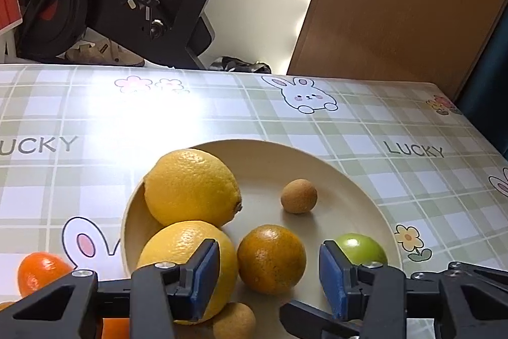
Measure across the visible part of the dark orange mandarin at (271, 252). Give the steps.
True size ≈ 4.3 cm
Edge pixels: (271, 224), (271, 295)
Size in the image = 295 - 224 = 71 px
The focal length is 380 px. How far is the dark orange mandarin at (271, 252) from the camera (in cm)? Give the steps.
Depth = focal length · true size / size in the image = 380 · 4.3 / 71 = 23.0 cm
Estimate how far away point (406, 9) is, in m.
0.551
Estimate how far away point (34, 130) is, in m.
0.288
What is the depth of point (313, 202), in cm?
28.7
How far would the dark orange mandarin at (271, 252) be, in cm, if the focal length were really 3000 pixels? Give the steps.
Depth = focal length · true size / size in the image = 3000 · 4.3 / 71 = 181.7 cm
